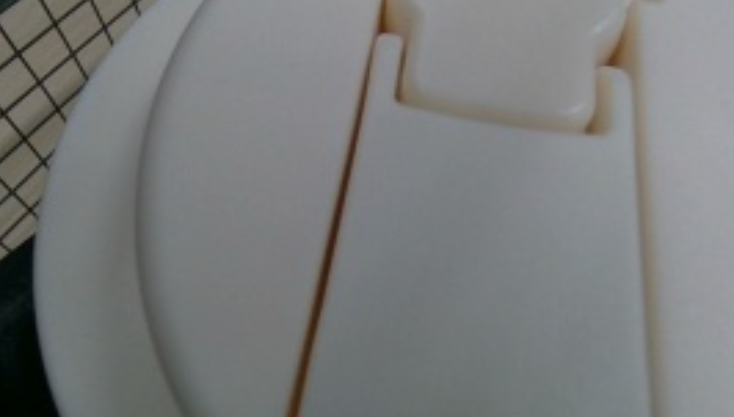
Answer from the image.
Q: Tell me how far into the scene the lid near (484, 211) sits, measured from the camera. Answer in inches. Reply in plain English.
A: The depth of the lid near (484, 211) is 2.2 inches.
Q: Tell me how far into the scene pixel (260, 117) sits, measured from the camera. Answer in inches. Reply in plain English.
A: The depth of pixel (260, 117) is 2.4 inches.
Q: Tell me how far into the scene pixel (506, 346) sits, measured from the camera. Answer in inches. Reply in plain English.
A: The depth of pixel (506, 346) is 2.0 inches.
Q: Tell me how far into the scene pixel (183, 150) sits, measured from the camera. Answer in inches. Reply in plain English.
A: The depth of pixel (183, 150) is 2.4 inches.
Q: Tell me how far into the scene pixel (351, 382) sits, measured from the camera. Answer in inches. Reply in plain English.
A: The depth of pixel (351, 382) is 2.0 inches.
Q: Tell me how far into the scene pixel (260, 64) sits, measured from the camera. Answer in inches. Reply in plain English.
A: The depth of pixel (260, 64) is 2.6 inches.
